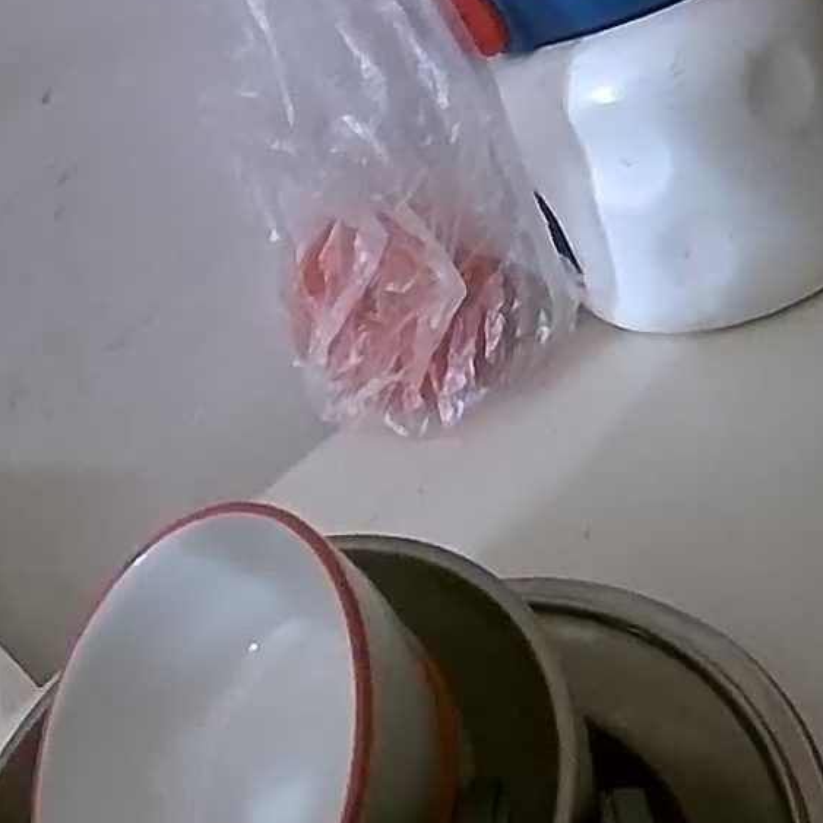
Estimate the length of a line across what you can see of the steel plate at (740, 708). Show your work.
Real size ~ 2.5 cm
Edges: (646, 765), (760, 664)
Size in the image = sqrt((760 - 646)**2 + (765 - 664)**2) = 152 px
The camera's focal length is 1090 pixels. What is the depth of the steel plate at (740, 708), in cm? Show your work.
Depth = focal length * real size / size in the image = 1090 * 2.5 / 152 = 17.9 cm
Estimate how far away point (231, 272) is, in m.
0.35
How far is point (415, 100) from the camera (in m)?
0.26
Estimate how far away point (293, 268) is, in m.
0.34
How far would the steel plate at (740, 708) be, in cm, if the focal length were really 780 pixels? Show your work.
Depth = focal length * real size / size in the image = 780 * 2.5 / 152 = 12.8 cm
